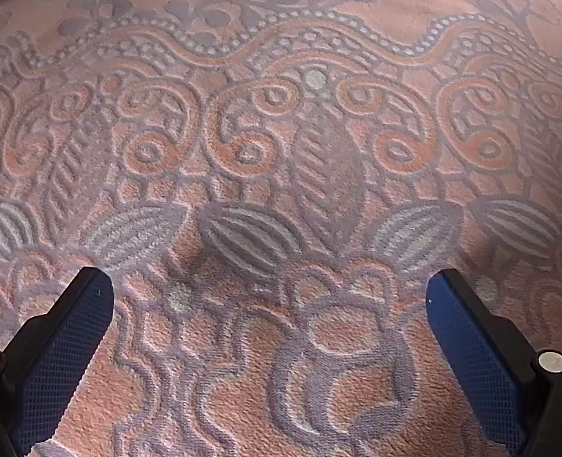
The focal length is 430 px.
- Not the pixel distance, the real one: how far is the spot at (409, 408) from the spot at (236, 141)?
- about 116 millimeters
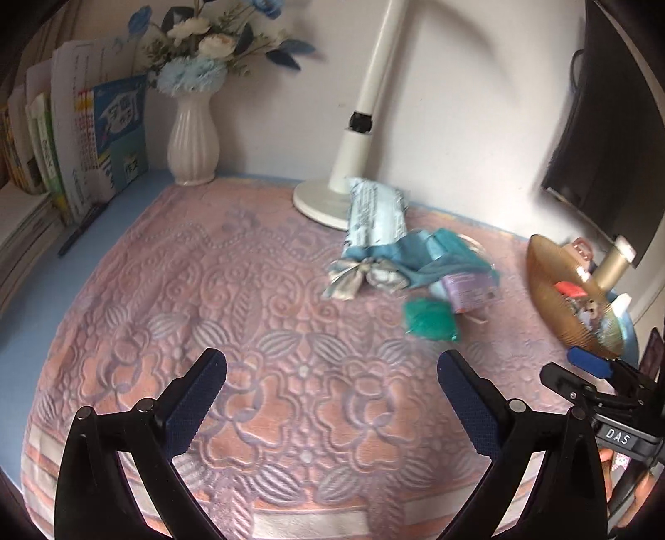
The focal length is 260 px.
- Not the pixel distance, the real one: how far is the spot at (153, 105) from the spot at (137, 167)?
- about 127 millimeters
